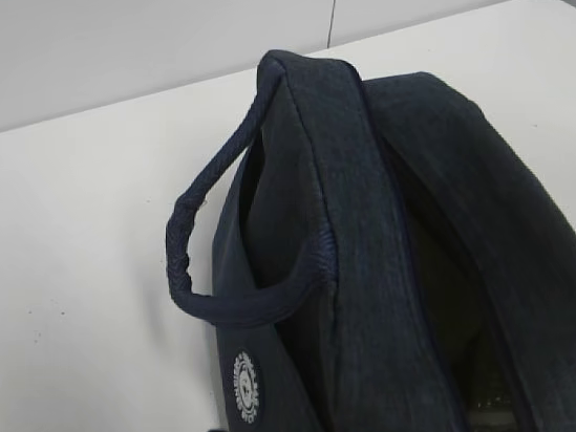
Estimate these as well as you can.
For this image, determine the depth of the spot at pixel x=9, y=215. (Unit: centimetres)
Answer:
Approximately 44.7 cm.
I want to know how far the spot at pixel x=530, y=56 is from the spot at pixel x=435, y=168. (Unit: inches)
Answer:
roughly 19.5 in
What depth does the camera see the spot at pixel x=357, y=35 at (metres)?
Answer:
Roughly 0.661 m.
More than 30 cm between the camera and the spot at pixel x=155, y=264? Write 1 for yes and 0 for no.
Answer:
1
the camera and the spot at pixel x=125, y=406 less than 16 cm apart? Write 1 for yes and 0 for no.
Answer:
0
